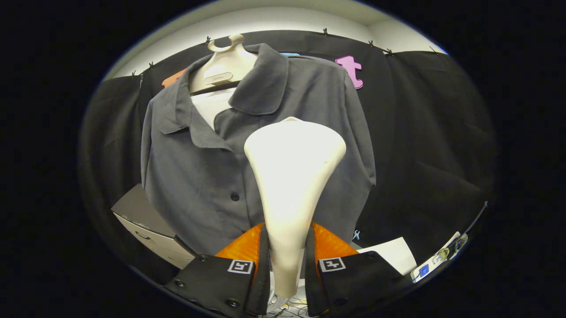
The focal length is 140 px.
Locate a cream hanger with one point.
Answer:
(223,62)

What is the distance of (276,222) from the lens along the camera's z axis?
0.11m

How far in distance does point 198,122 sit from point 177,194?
184 millimetres

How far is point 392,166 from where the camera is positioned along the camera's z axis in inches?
34.50

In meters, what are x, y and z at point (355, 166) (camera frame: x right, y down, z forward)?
(0.108, 0.010, 0.206)

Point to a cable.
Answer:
(476,218)

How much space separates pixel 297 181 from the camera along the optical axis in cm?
11.3

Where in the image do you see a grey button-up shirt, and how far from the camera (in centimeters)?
(199, 168), 21.5 centimeters

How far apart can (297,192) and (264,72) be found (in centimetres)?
18.7

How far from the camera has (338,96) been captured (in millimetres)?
186

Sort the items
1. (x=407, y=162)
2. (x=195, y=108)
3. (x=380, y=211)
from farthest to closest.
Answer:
(x=380, y=211)
(x=407, y=162)
(x=195, y=108)

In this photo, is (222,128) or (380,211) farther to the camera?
(380,211)

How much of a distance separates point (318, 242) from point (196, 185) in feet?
0.79

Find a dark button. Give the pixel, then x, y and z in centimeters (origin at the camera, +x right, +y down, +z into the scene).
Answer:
(234, 196), at (-8.9, 6.9, 22.4)

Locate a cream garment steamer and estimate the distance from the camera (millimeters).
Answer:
(294,176), 113 millimeters

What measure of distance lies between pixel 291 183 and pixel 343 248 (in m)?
0.07

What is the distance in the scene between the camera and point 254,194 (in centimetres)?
22.6

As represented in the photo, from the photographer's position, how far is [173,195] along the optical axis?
22.1 cm

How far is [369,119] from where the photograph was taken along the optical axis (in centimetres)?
84.6

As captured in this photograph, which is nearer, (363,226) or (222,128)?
(222,128)

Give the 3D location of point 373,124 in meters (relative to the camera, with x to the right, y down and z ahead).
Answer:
(0.620, -0.301, 0.849)

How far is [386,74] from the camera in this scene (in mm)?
669

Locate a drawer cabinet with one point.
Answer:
(146, 225)
